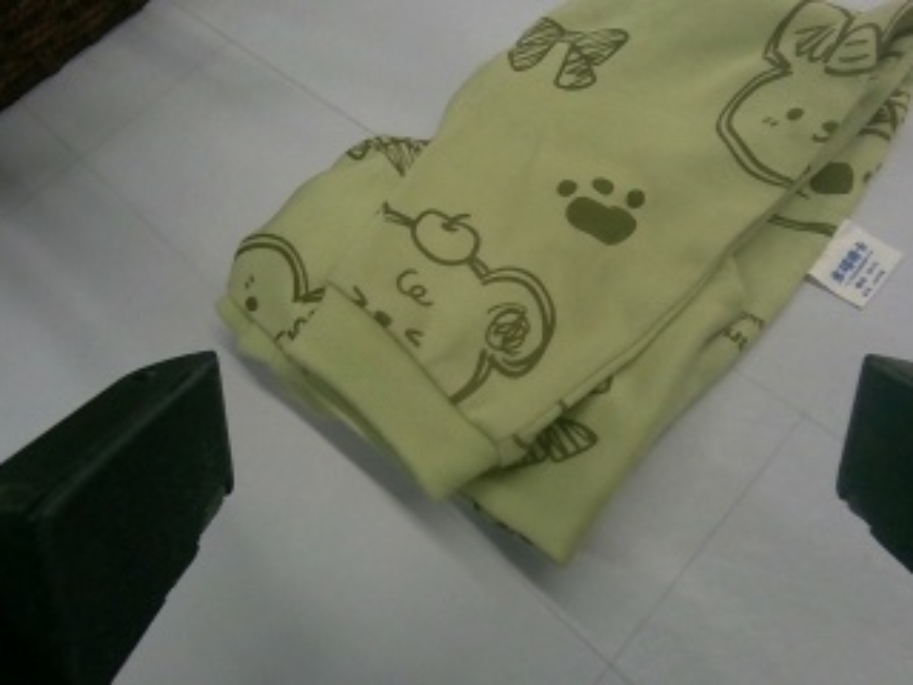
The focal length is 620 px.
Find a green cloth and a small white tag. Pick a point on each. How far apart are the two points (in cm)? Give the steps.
Green cloth: pixel (503, 289), depth ~ 18.3 cm
Small white tag: pixel (857, 264), depth ~ 20.1 cm
Gap in the image plane ~ 11.7 cm
Depth gap = 20.1 - 18.3 = 1.8 cm
Distance = sqrt(gap in the image plane**2 + depth gap**2) = sqrt(11.7**2 + 1.8**2) = 11.8 cm
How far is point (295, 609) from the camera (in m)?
0.183
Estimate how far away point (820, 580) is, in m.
0.166
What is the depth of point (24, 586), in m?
0.055
